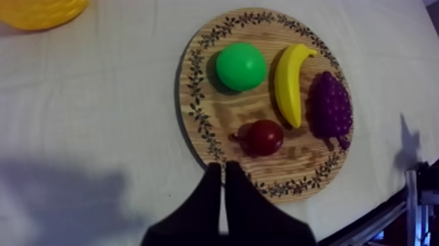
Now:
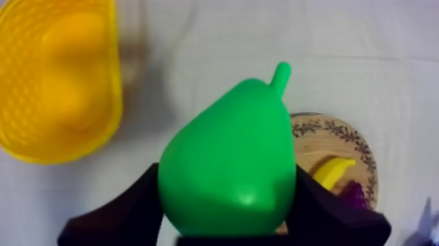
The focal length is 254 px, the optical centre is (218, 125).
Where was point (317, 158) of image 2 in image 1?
[278, 45]
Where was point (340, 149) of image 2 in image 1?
[298, 41]
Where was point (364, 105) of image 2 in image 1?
[310, 12]
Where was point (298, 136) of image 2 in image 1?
[255, 23]
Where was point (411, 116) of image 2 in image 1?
[358, 32]
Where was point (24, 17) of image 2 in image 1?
out of view
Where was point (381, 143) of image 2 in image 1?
[337, 47]
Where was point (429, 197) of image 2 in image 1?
[402, 114]
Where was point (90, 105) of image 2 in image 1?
out of view
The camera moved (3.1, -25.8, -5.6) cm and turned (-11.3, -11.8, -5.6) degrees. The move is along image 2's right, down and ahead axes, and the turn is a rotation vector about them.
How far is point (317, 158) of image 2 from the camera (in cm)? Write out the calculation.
In image 1: (278, 45)
Lens distortion: too large to triangulate
Depth ≈ 41.1 cm
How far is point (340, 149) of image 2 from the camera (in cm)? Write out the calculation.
In image 1: (298, 41)
Lens distortion: too large to triangulate
Depth ≈ 41.4 cm
